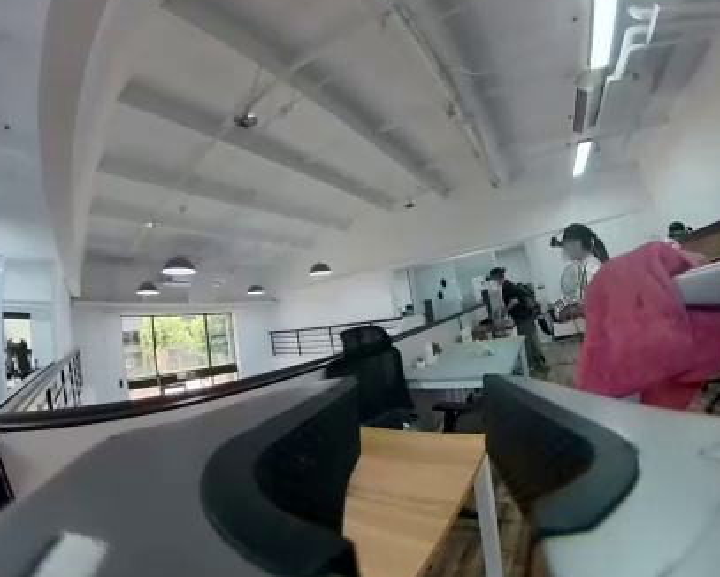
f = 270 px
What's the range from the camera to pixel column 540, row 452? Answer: 5.8 cm.
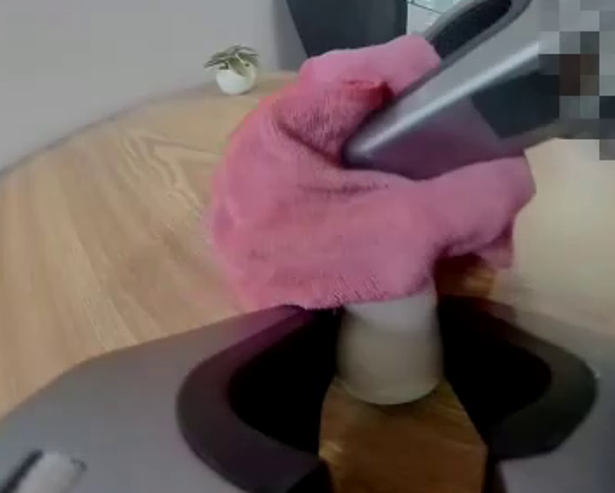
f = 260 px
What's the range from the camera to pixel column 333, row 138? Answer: 10.0 cm.
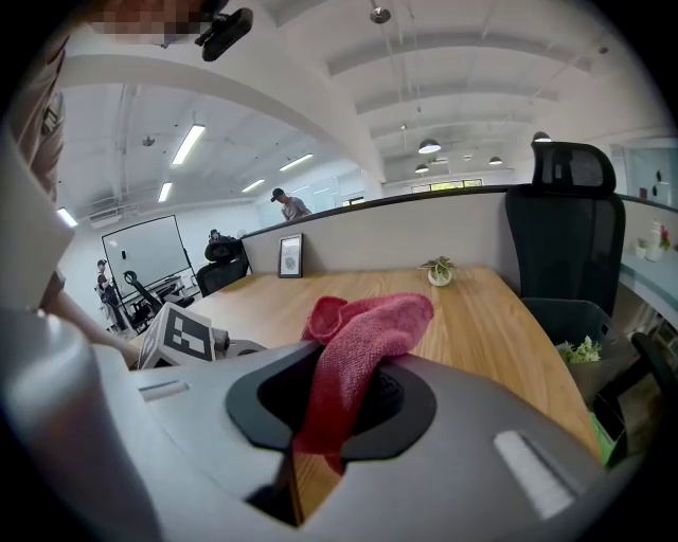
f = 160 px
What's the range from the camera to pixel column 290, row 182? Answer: 551.6 cm.
